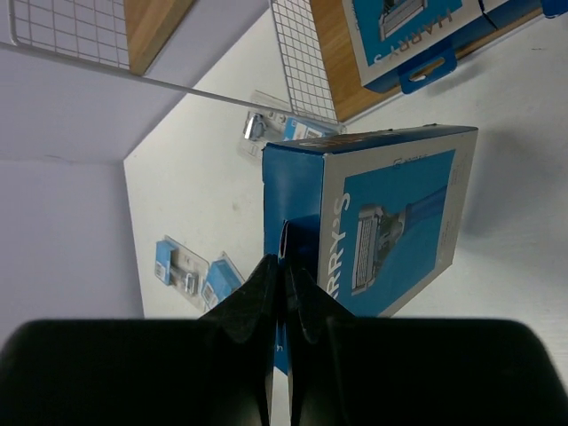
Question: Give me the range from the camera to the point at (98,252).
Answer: ~0.916 meters.

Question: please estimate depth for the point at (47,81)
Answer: ~0.572 meters.

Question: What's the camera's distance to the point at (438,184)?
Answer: ~0.212 meters.

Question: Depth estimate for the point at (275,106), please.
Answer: ~0.498 meters.

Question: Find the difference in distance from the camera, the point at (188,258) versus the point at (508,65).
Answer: ~0.416 meters.

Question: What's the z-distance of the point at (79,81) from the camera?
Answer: ~0.590 meters.

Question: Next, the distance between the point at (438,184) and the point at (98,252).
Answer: ~0.920 meters.

